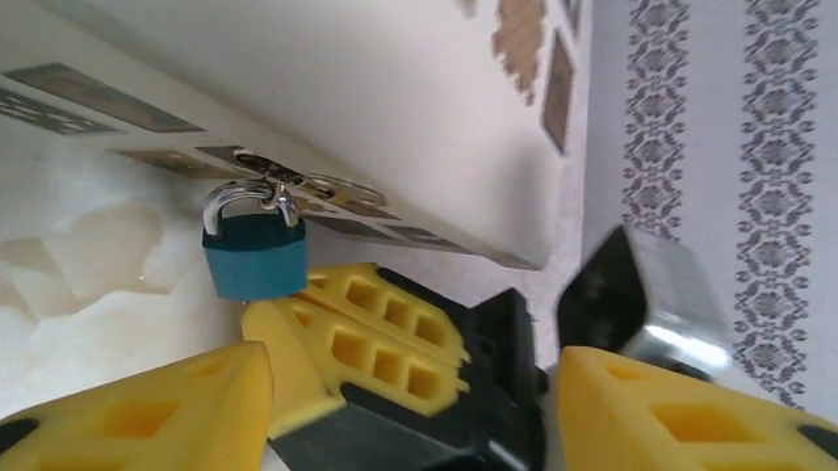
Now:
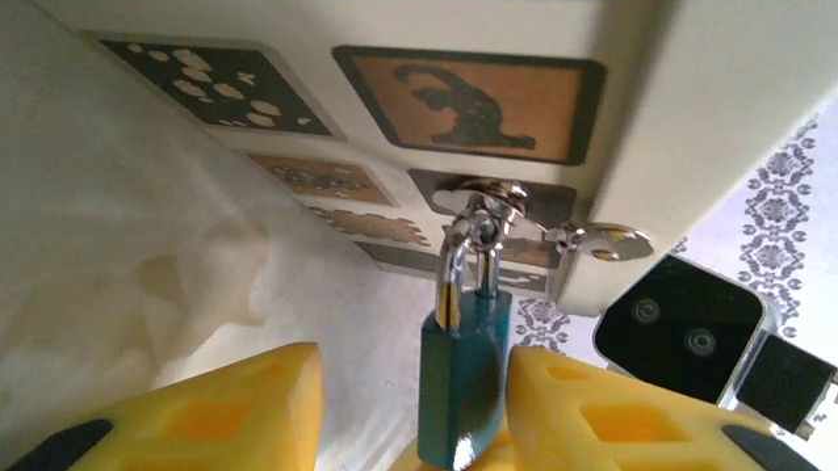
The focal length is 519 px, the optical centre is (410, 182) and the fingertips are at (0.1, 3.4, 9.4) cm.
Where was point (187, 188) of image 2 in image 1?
[45, 185]
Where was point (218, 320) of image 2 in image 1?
[107, 287]
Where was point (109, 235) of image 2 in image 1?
out of view
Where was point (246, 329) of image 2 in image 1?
[145, 296]
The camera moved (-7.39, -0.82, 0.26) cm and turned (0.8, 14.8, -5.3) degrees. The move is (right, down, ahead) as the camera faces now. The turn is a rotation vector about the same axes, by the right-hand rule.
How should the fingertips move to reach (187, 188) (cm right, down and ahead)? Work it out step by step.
Same point in image 1: (45, 185)
Lens distortion: small
With the camera's turn undone = (45, 185) rotated by (-0.8, -14.8, 5.3) degrees = (-205, 144)
Shift in x = -205 − 187 = -392 px
Pixels from centre = -205 − 410 = -615 px
Depth = (focal length × move right − pixels from centre × move ahead) ÷ shift = (519 × (-7.39) − (-615) × 0.26) ÷ (-392) = (-3835.41 − (-159.9)) ÷ (-392) = -3675.51 ÷ (-392) = 9.4 cm
Right of the camera = (x − centre x) × depth ÷ focal length = (187 − 410) × 9.4 ÷ 519 = -4.0 cm
Down from the camera = (y − centre y) × depth ÷ focal length = (188 − 182) × 9.4 ÷ 519 = 0.1 cm
Offset = (right, down, depth) − fingertips = (-4.0, 0.1, 9.4) − (0.1, 3.4, 9.4) = (-4.1, -3.3, 0.0) cm
Would closing now pinch that exact spot? no
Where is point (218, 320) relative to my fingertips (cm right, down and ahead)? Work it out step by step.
Same point in image 1: (107, 287)
Lens distortion: small
With the camera's turn undone = (107, 287) rotated by (-0.8, -14.8, 5.3) degrees = (-124, 277)
Shift in x = -124 − 218 = -342 px
Pixels from centre = -124 − 410 = -534 px
Depth = (focal length × move right − pixels from centre × move ahead) ÷ shift = (519 × (-7.39) − (-534) × 0.26) ÷ (-342) = (-3835.41 − (-138.84)) ÷ (-342) = -3696.57 ÷ (-342) = 10.8 cm
Right of the camera = (x − centre x) × depth ÷ focal length = (218 − 410) × 10.8 ÷ 519 = -4.0 cm
Down from the camera = (y − centre y) × depth ÷ focal length = (320 − 182) × 10.8 ÷ 519 = 2.9 cm
Offset = (right, down, depth) − fingertips = (-4.0, 2.9, 10.8) − (0.1, 3.4, 9.4) = (-4.1, -0.5, 1.4) cm
Would closing now pinch that exact spot? maybe
